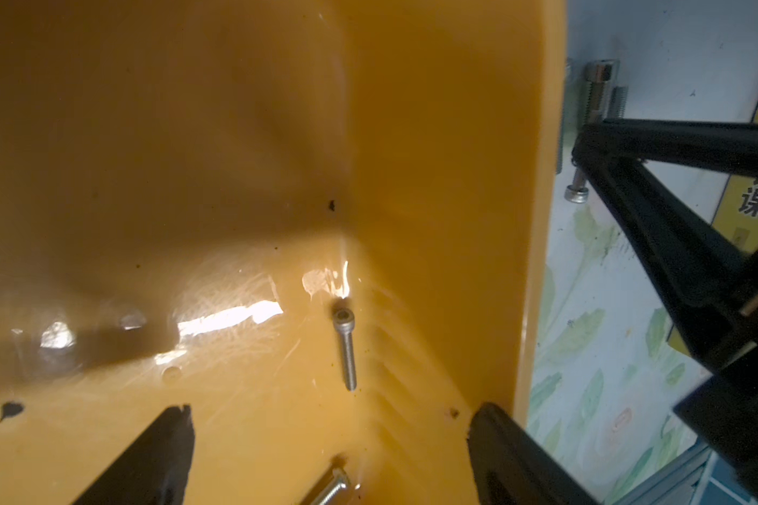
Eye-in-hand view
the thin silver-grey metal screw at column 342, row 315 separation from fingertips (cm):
5
